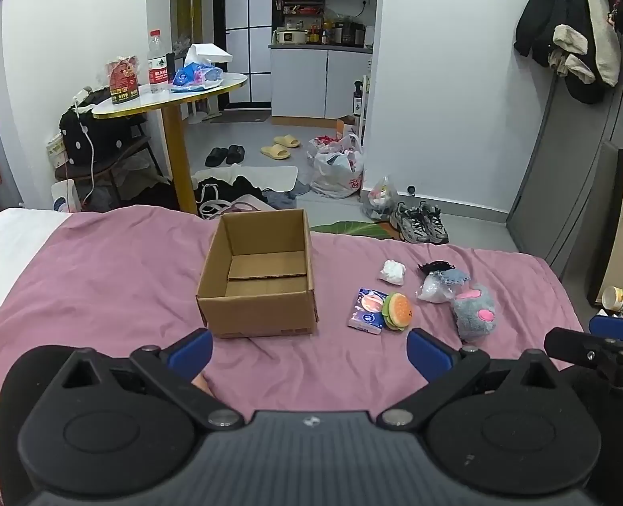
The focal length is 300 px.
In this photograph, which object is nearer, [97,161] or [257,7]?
[97,161]

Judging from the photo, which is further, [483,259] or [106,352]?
[483,259]

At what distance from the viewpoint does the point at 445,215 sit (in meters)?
1.500

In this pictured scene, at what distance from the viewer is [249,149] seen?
2.067 metres

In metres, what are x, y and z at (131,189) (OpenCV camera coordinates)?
(-0.958, -0.344, 1.351)

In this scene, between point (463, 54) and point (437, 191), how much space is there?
0.746 meters

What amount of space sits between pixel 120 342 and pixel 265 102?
116.50 inches

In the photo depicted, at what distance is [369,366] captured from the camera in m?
0.386

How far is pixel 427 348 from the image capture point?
11.4cm

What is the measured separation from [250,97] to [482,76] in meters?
2.405

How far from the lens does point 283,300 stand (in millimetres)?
360

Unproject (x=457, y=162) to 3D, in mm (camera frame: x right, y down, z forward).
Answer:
(744, -465, 1336)

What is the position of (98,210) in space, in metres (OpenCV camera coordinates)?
(-1.002, -0.206, 1.130)

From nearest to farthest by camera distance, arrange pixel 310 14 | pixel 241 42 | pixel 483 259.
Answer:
pixel 483 259 < pixel 310 14 < pixel 241 42

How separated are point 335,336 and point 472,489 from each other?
0.400m

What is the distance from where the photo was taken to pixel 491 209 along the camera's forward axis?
1.445 meters

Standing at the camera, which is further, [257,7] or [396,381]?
[257,7]

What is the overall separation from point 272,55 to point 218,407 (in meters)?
2.633

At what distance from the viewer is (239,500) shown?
0.037 m

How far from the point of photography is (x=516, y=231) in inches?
54.17

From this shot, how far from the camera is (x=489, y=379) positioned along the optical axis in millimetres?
79

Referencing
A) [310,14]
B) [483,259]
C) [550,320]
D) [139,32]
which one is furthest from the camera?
[310,14]

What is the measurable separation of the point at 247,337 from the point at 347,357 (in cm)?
14.7
